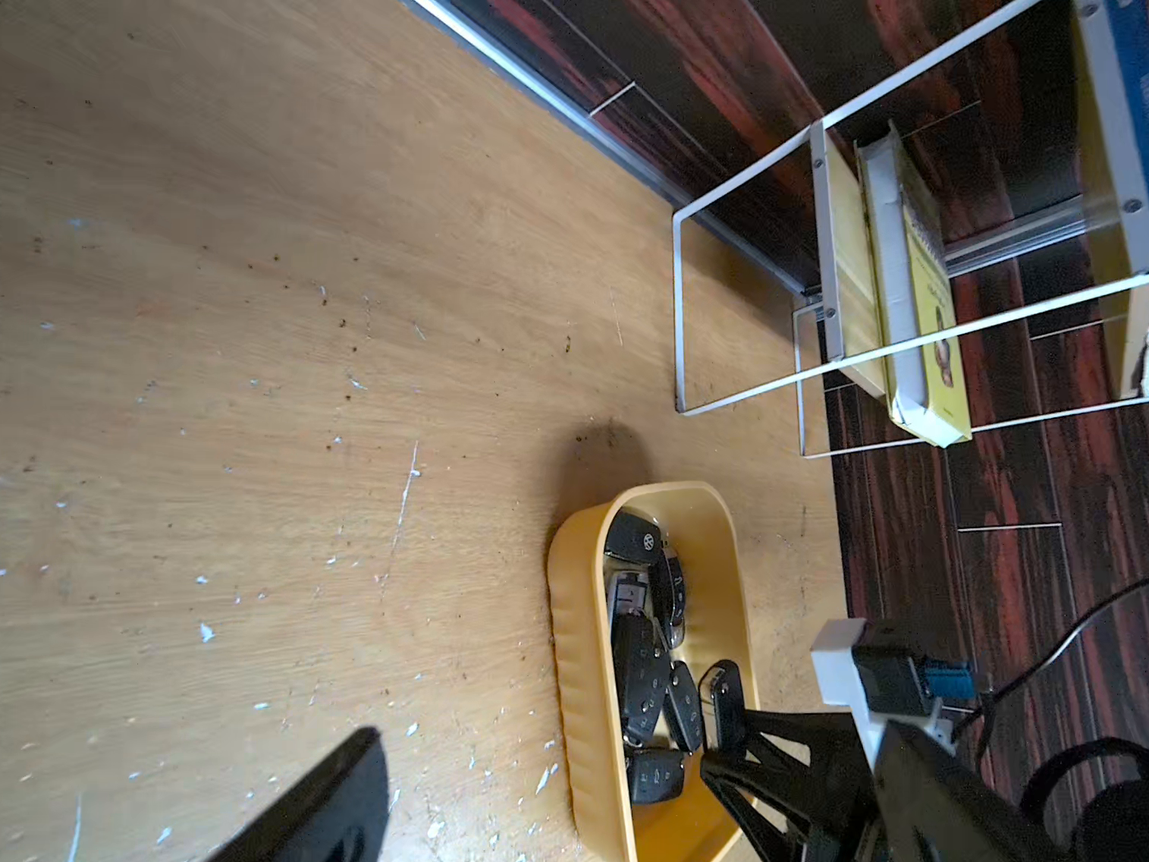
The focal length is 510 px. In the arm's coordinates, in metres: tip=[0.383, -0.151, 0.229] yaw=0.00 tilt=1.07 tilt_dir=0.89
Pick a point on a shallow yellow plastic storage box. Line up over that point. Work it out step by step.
Shallow yellow plastic storage box: pixel (666, 842)
Going straight down, the gripper lands at: (263, 672)
Error right in the image ≈ 0.256 m
Error up in the image ≈ -0.122 m
Image right, in the arm's axes = (cos(yaw), sin(yaw)) = (cos(0.00), sin(0.00)) = (1.000, 0.000)
Image up, in the arm's axes = (-sin(yaw), cos(yaw)) = (0.000, 1.000)
Move = error right × image right + error up × image up = 0.256 × (1.000, 0.000) + (-0.122) × (0.000, 1.000) = (0.256, -0.122) m
New position = tip + move = (0.383, -0.151) + (0.256, -0.122) = (0.639, -0.273) m
Length of the move = √(0.256² + (-0.122)²) = 0.284 m
Already lined up (within 0.02 m)? 0.284 ≥ 0.02, so no
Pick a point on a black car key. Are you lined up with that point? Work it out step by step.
Black car key: pixel (681, 706)
Going straight down, the gripper lands at: (263, 672)
Error right in the image ≈ 0.292 m
Error up in the image ≈ -0.043 m
Image right, in the arm's axes = (cos(yaw), sin(yaw)) = (cos(0.00), sin(0.00)) = (1.000, 0.000)
Image up, in the arm's axes = (-sin(yaw), cos(yaw)) = (0.000, 1.000)
Move = error right × image right + error up × image up = 0.292 × (1.000, 0.000) + (-0.043) × (0.000, 1.000) = (0.292, -0.043) m
New position = tip + move = (0.383, -0.151) + (0.292, -0.043) = (0.675, -0.194) m
Length of the move = √(0.292² + (-0.043)²) = 0.295 m
Lined up (within 0.02 m)? 0.295 ≥ 0.02, so no
